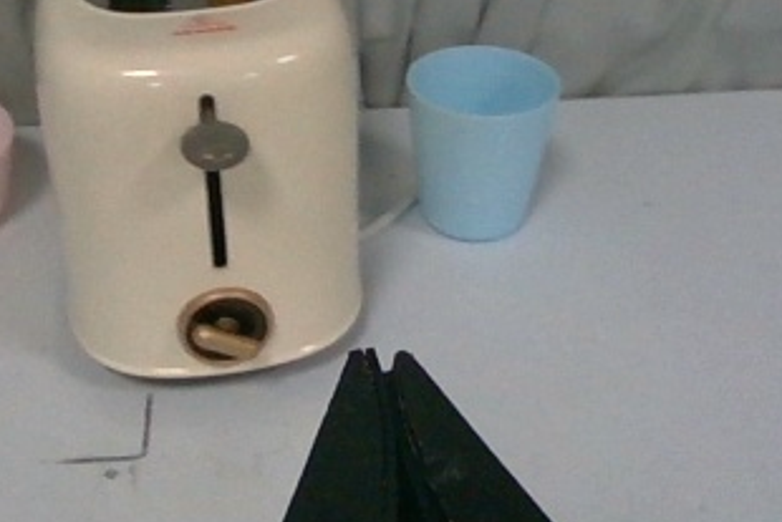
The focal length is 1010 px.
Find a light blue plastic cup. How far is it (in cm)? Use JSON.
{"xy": [485, 119], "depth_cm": 47.9}
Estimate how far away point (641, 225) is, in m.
0.540
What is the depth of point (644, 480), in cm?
39.7
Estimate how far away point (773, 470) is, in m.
0.399
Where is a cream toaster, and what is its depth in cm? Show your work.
Pixel: (198, 122)
Endpoints: (43, 141), (358, 119)
Span in the image = √((358 − 43)² + (141 − 119)²) = 316 px
Physical span ≈ 12.5 cm
Depth = focal length × physical span ÷ span in the image = 1010 × 12.5 ÷ 316 = 40.0 cm
